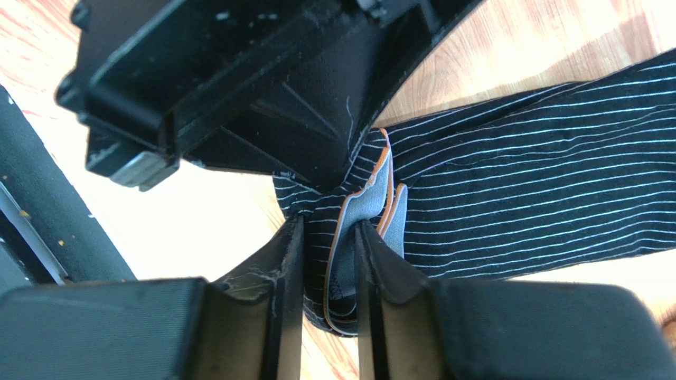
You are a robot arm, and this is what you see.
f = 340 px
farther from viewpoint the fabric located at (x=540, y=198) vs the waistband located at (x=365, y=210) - The fabric
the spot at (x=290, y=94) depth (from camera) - 8.4 cm
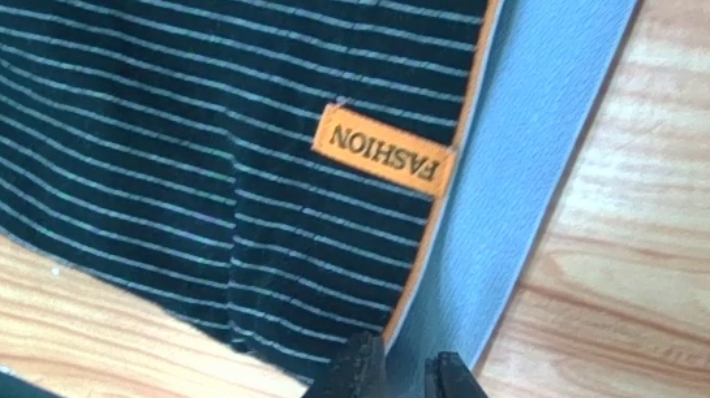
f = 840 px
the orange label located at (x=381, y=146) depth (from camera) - 17.6 cm
